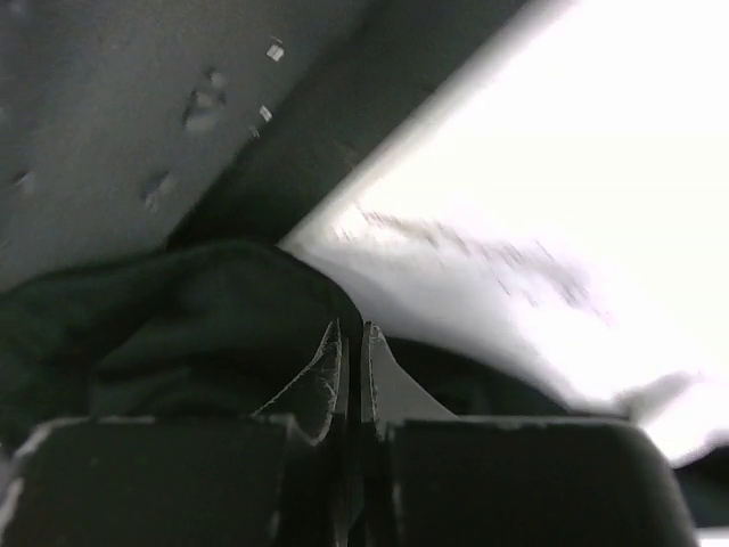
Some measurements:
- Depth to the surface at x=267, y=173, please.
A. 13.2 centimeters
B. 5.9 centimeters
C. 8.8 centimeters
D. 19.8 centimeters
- A
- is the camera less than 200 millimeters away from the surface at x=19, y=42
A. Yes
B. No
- A
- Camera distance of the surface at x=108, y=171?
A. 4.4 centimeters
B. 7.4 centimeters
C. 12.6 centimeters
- C
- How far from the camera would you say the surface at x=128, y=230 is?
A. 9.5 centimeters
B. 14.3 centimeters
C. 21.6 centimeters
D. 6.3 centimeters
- B
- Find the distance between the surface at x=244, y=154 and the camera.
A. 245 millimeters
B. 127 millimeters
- B
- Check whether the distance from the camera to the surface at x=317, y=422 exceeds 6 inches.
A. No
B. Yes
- A
